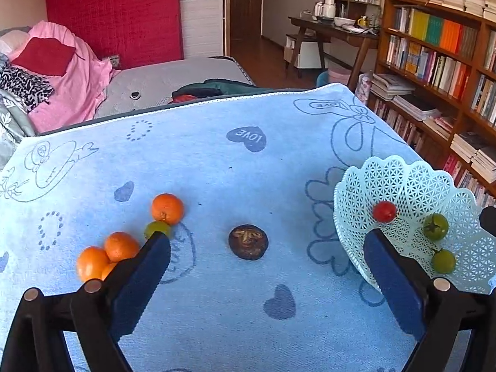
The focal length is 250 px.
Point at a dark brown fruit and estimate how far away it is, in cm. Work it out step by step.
Pixel: (248, 241)
Endpoints: (228, 242), (268, 242)
Size in the image = 268 - 228 = 40 px
Actual size ≈ 4.1 cm
Distance = focal length · actual size / size in the image = 250 · 4.1 / 40 = 25.6 cm
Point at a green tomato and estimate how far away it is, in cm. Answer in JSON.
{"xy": [436, 227], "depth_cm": 24.2}
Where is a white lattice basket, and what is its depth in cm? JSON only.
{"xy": [420, 191], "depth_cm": 29.7}
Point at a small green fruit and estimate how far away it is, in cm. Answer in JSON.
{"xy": [159, 225], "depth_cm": 24.9}
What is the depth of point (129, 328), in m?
0.063
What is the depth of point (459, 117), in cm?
106.8
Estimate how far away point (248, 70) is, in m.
3.049
